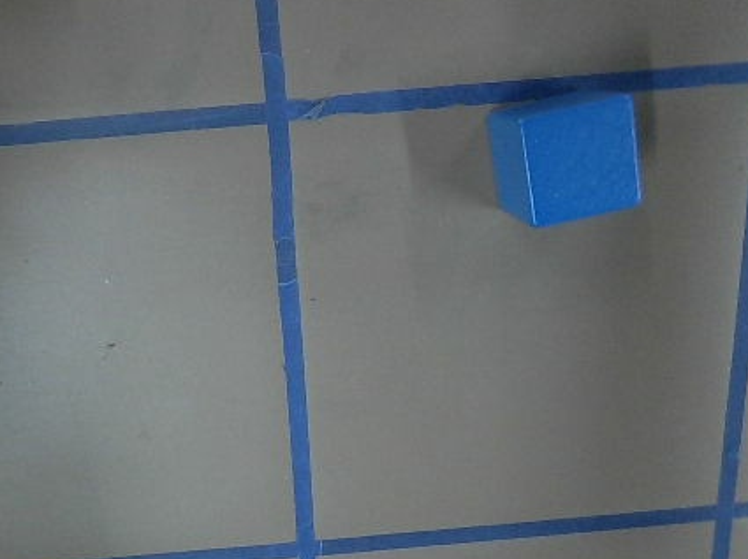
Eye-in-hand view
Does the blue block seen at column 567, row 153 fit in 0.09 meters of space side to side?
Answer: Yes
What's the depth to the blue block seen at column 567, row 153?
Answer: 34.9 centimeters
